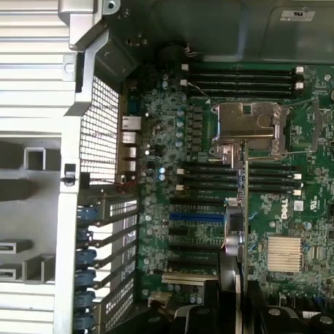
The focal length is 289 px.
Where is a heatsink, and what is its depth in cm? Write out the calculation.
Location: (290, 256)
Edges: (267, 254), (302, 254)
Size in pixels = 302 − 267 = 35 px
Physical size ≈ 4.4 cm
Depth = focal length × physical size / size in pixels = 289 × 4.4 / 35 = 36.3 cm
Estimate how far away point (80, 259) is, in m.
0.254
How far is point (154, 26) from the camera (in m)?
0.305
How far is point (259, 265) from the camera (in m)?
0.379
